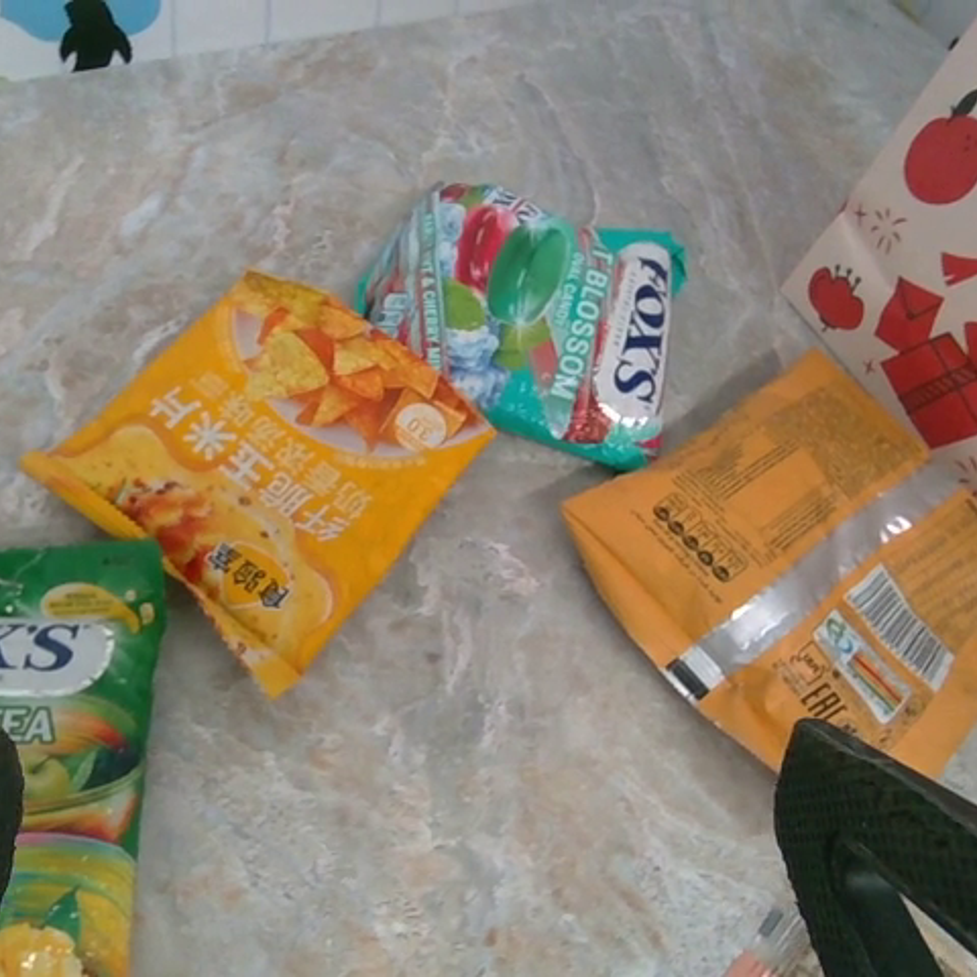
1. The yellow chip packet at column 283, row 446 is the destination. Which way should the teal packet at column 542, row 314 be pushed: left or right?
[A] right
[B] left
B
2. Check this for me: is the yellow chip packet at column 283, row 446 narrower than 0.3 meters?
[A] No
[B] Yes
B
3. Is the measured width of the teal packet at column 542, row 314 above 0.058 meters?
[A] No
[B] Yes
B
